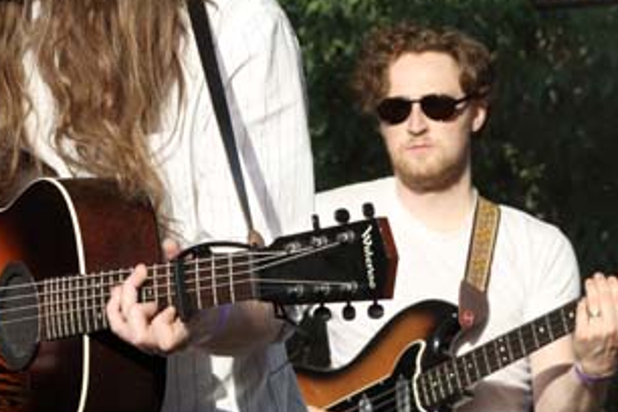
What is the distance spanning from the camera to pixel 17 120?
2.98m

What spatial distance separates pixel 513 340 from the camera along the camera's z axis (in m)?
5.12

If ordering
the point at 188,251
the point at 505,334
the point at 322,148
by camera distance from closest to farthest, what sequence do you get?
the point at 188,251
the point at 505,334
the point at 322,148

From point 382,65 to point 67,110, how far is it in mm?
2864

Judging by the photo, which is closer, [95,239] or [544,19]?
[95,239]

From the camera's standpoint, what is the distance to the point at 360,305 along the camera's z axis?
17.1ft

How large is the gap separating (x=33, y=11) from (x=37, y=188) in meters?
0.33

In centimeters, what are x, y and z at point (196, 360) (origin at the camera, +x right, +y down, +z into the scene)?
(-15, 21, 282)

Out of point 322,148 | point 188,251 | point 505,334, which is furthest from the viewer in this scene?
point 322,148

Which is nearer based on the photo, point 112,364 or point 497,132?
point 112,364

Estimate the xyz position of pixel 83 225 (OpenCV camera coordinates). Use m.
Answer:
(-0.30, 0.03, 2.79)

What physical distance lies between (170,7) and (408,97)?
8.76ft

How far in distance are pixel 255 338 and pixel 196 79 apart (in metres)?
0.38

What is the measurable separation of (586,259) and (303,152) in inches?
454

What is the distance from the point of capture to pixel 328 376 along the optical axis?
5371mm

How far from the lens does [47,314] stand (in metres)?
2.82

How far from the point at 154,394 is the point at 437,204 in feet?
9.06

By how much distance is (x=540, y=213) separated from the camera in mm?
14901

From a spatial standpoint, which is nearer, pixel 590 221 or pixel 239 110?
pixel 239 110

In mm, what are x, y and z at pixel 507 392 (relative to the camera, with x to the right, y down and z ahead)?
(507, 476, 5245)

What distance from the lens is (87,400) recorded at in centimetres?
272

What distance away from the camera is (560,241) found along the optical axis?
5388 millimetres

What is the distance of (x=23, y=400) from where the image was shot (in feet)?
9.35
